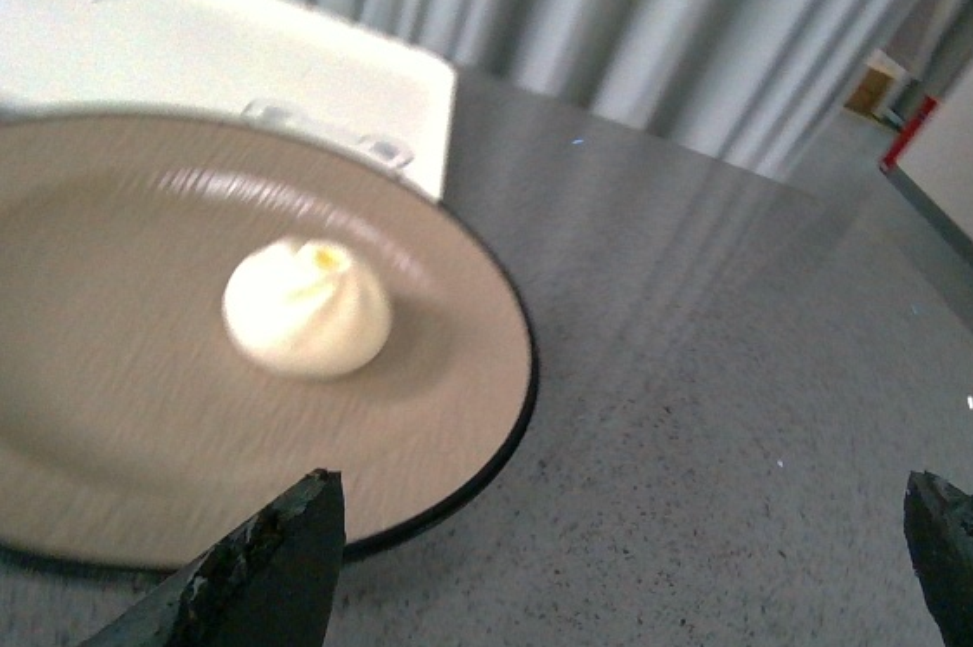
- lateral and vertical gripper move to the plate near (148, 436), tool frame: Left 13.2 centimetres; down 6.1 centimetres.
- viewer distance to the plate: 20.8 centimetres.
